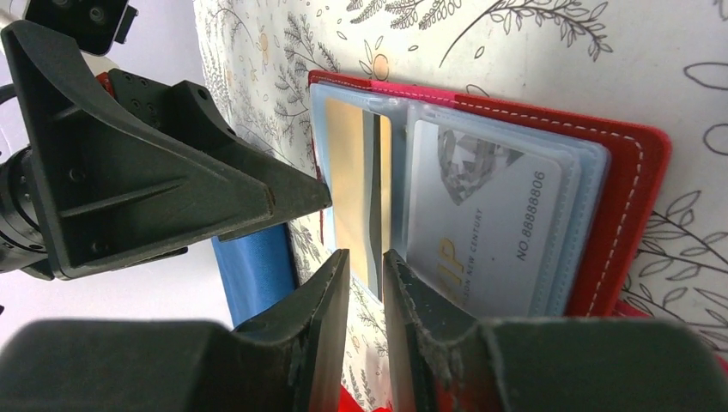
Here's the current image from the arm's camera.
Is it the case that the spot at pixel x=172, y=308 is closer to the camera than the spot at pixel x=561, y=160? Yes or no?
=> no
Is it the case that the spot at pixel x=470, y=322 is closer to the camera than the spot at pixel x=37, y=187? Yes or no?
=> yes
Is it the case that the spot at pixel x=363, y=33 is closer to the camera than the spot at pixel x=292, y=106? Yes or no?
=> yes
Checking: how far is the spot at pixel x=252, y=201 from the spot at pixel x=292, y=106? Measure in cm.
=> 11.4 cm
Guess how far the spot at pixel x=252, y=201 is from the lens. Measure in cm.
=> 13.8 cm
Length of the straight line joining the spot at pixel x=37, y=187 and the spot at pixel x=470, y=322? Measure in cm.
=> 16.3 cm
